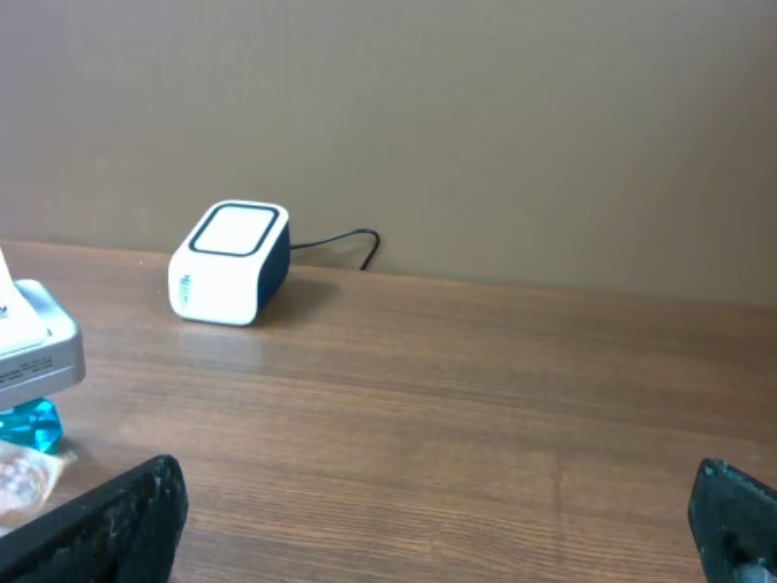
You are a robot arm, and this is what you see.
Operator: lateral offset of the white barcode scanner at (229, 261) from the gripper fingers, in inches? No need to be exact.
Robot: 8 inches left, roughly.
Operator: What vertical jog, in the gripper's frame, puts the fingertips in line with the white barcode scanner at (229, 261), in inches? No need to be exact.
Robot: It's 4 inches down in the gripper's frame.
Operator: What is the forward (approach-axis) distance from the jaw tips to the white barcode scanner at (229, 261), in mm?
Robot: Estimated 387 millimetres.
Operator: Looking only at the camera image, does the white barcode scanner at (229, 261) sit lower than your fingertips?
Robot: No.
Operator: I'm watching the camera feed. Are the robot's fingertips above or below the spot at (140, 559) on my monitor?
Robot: The robot's fingertips appear above the spot at (140, 559) in the image.
